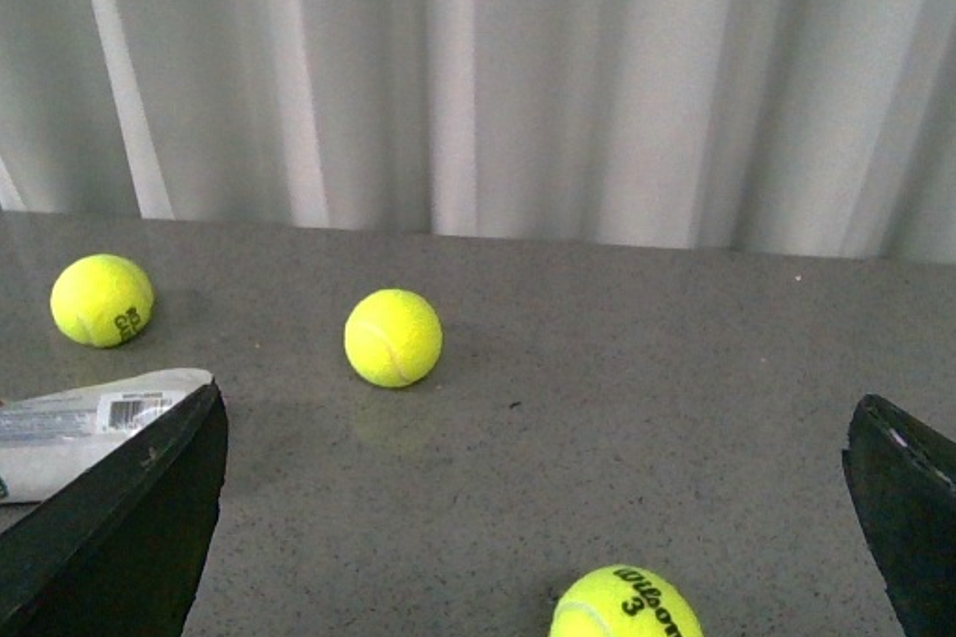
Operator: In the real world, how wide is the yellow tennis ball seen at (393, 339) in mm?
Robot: 67
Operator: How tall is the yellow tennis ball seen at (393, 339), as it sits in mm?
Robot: 63
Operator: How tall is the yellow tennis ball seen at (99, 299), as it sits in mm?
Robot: 64
